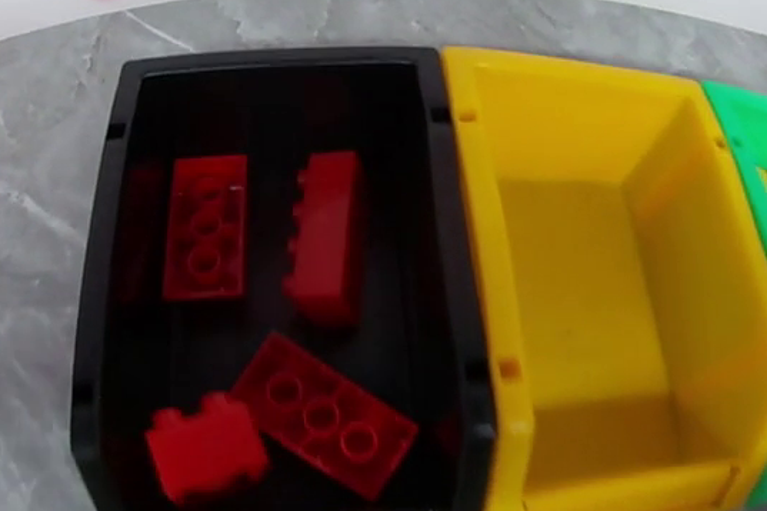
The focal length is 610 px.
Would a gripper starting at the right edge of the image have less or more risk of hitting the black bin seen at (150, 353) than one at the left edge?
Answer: less
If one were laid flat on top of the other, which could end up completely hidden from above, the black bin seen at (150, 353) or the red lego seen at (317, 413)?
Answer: the red lego
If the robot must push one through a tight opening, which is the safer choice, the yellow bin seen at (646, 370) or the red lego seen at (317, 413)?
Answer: the red lego
